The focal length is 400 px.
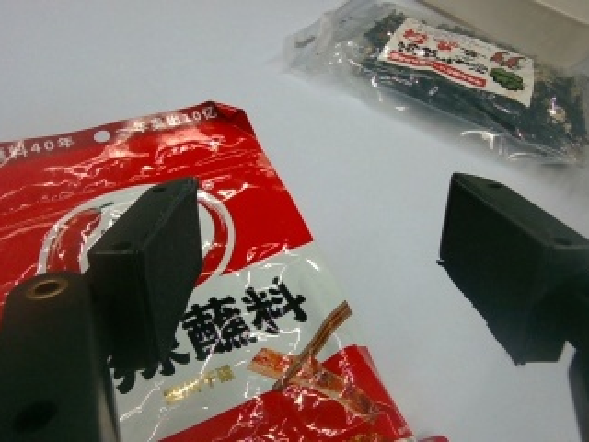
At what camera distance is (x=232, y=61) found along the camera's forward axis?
0.32 metres

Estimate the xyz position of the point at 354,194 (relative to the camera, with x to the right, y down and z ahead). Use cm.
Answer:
(3.6, -1.6, 24.3)

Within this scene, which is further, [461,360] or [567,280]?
[461,360]

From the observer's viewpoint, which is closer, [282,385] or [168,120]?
[282,385]

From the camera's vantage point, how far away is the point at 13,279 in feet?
0.54

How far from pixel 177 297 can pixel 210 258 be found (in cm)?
9.9

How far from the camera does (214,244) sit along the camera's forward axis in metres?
0.19

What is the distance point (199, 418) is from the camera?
13.9cm

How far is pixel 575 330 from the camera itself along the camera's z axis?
7.3cm

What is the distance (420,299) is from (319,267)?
0.05m

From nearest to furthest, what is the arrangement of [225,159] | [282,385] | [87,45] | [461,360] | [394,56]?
[282,385] < [461,360] < [225,159] < [87,45] < [394,56]

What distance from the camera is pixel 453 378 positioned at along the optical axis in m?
0.18

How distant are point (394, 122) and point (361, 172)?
0.222ft

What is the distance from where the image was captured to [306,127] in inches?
10.88

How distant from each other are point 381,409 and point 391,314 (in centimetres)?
5.2

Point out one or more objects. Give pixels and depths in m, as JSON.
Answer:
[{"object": "red pouch", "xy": [92, 197], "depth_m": 0.191}]

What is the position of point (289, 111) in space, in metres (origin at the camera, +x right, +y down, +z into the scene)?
(-0.003, -0.078, 0.285)

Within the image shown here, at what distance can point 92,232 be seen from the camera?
0.595 feet
